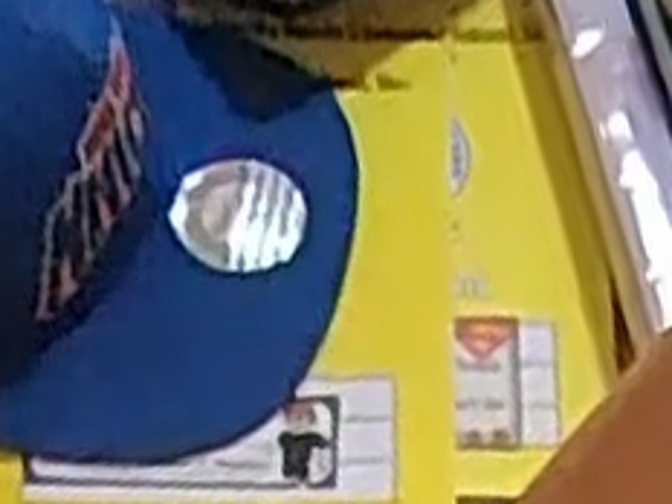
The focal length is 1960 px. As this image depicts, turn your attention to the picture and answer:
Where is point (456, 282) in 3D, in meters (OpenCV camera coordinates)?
(0.041, 0.010, 0.675)

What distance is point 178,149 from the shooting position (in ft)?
2.22

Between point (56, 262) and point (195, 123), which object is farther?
point (195, 123)

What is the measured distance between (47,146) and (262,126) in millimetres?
116

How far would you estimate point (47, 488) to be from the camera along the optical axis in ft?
2.03

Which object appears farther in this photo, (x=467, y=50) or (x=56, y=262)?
(x=467, y=50)

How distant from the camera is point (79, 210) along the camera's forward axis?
60.3cm

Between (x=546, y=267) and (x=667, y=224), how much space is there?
0.04 m

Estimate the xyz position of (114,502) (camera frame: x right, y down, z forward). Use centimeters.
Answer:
(-6.9, 7.8, 61.9)

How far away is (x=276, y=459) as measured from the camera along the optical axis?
2.064ft

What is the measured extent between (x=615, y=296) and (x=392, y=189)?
0.09 m

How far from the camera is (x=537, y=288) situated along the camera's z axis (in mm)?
669

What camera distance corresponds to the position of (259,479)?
2.051ft

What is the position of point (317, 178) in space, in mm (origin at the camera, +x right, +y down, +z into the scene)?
(-7, -26, 685)

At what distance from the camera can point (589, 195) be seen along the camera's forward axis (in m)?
0.68

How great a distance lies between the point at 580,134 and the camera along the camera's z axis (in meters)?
0.69

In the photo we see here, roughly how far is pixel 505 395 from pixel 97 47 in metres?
0.18

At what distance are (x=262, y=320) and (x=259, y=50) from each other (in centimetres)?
10.5

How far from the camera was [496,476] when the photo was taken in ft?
2.10

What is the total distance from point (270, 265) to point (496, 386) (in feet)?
0.28
